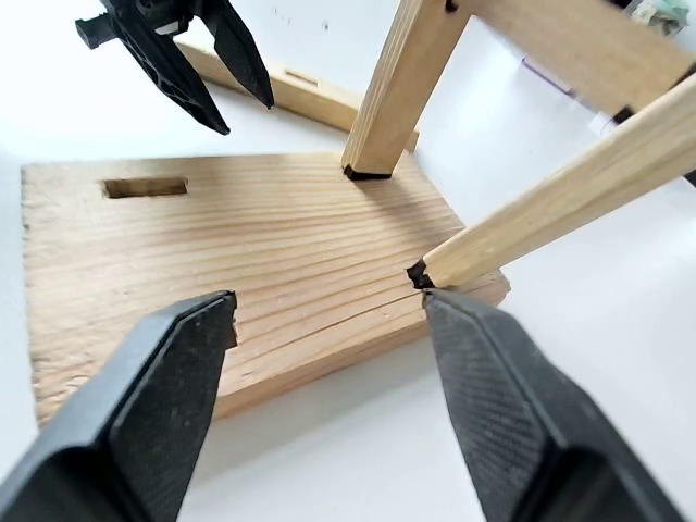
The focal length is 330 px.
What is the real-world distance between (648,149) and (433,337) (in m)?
0.09

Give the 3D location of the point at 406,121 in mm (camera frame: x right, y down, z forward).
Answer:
(39, -96, 200)

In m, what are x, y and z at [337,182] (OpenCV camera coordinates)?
(-0.003, -0.064, 0.215)

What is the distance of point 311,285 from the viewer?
0.540 feet

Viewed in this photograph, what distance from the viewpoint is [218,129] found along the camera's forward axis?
193mm

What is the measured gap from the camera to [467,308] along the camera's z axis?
7.8 centimetres

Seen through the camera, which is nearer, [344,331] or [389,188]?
[344,331]

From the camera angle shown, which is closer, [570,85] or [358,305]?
[570,85]

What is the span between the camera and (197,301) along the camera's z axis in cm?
8.5

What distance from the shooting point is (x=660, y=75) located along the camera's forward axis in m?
0.10

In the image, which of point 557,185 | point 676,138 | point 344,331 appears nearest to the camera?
point 676,138

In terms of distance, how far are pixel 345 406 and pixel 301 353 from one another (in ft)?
0.12

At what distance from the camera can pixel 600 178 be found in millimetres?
110

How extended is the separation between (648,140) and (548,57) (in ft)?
0.18

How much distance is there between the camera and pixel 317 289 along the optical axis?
16.4 centimetres

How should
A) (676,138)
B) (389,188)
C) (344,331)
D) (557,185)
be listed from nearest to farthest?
(676,138)
(557,185)
(344,331)
(389,188)

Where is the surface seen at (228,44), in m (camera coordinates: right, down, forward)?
(-0.073, -0.151, 0.212)

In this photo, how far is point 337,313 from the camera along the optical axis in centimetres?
16.0

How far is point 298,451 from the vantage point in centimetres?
14.3

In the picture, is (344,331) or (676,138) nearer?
(676,138)

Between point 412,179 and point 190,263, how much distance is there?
164 millimetres

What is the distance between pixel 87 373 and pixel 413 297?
0.475 ft

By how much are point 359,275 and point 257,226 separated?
6.0cm
